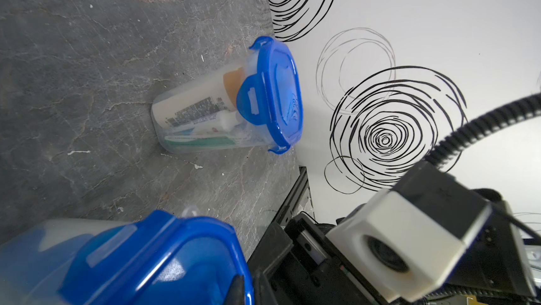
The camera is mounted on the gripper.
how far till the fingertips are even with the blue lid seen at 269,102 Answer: Around 3.6 inches to go.
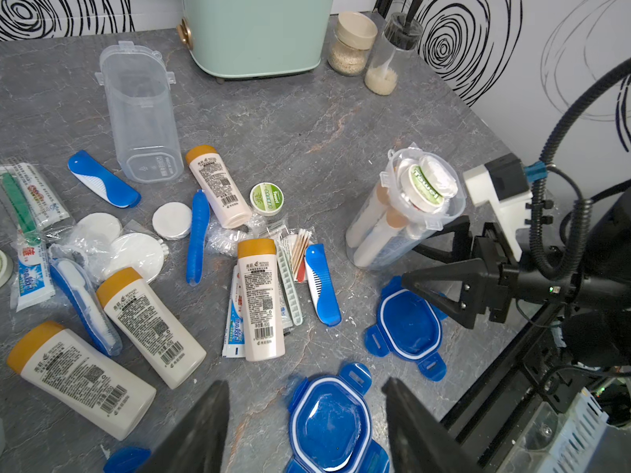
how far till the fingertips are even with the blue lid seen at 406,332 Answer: Around 7.2 inches to go.
